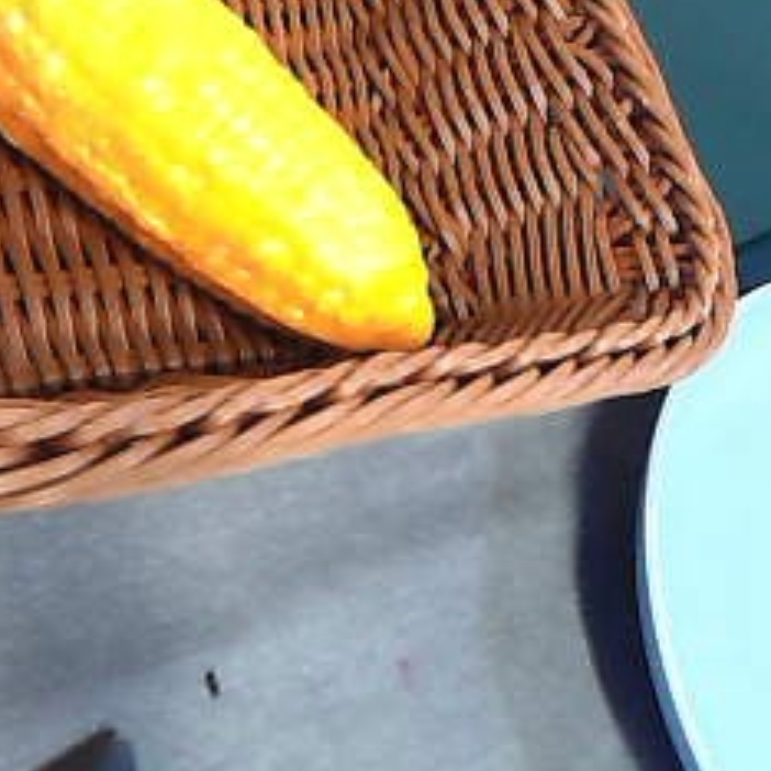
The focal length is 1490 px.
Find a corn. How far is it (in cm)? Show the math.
Pixel: (41, 4)
Endpoints: (49, 170), (219, 0)
Span in the image = √((219 − 49)² + (170 − 0)²) = 240 px
True span ≈ 4.6 cm
Distance from the camera = focal length × true span / span in the image = 1490 × 4.6 / 240 = 28.6 cm
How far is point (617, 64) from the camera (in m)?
0.339
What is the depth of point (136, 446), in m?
0.236
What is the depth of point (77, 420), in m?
0.228
